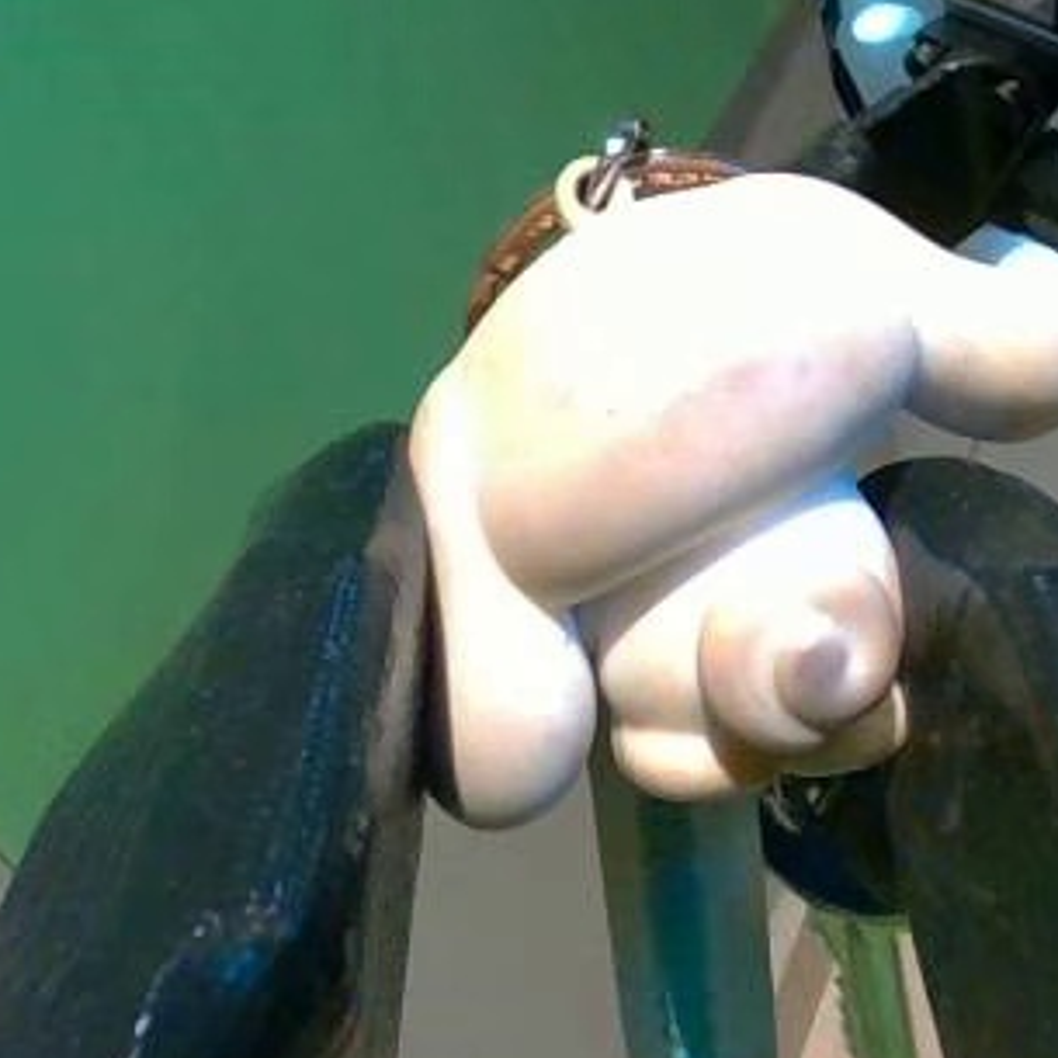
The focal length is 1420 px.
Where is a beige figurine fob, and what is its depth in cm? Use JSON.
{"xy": [705, 338], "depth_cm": 8.4}
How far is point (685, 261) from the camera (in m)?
0.088
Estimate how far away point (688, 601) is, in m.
0.087
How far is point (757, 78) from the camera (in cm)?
76.7
